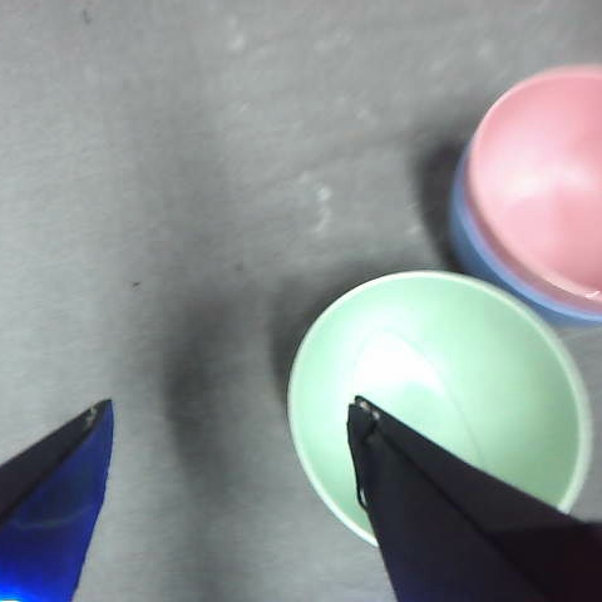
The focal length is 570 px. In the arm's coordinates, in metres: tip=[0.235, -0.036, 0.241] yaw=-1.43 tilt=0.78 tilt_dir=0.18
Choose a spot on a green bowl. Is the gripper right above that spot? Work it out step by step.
Green bowl: at (437, 345)
Spot straight below the gripper: (250, 503)
Gap right in the picture: about 0.118 m
Gap up in the picture: about 0.089 m
Picture right, in the arm's axes = (cos(yaw), sin(yaw)) = (cos(-1.43), sin(-1.43)) = (0.140, -0.990)
Picture up, in the arm's axes = (-sin(yaw), cos(yaw)) = (0.990, 0.140)
Move = gap right * picture right + gap up * picture up = 0.118 * (0.140, -0.990) + 0.089 * (0.990, 0.140) = (0.105, -0.104) m
Target = tip + move = (0.235, -0.036) + (0.105, -0.104) = (0.340, -0.140) m
Length of the move = sqrt(0.105^2 + (-0.104)^2) = 0.148 m
Lined up (within 0.02 m)? 0.148 >= 0.02, so no
